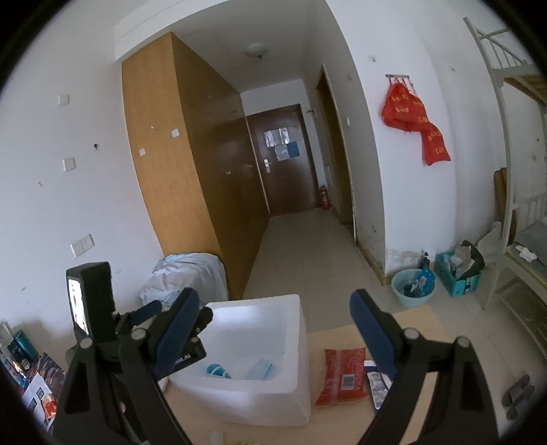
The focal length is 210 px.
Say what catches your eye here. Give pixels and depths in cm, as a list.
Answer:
- small printed packet (377,383): 25.9 cm
- red tissue packet (341,376): 28.1 cm

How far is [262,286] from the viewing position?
2.005 meters

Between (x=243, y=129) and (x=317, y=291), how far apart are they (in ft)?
9.132

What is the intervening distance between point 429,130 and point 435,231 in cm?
78.6

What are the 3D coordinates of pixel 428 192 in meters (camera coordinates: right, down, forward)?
(1.138, -0.293, 1.215)

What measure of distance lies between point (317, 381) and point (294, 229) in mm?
2965

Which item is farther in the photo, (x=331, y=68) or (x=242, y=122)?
(x=242, y=122)

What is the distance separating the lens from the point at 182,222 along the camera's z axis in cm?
160.0

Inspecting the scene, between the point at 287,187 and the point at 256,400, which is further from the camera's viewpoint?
the point at 287,187

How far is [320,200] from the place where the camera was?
12.749 ft

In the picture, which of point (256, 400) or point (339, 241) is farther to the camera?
point (339, 241)

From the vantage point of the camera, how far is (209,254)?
161.3cm

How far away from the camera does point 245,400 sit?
0.194 meters

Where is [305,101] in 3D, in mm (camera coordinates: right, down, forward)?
(569, -2392, 3274)

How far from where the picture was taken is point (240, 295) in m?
1.881

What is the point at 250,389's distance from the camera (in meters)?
0.187

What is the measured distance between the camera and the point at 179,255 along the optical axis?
1.682 meters

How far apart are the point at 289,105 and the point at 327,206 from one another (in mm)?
2024
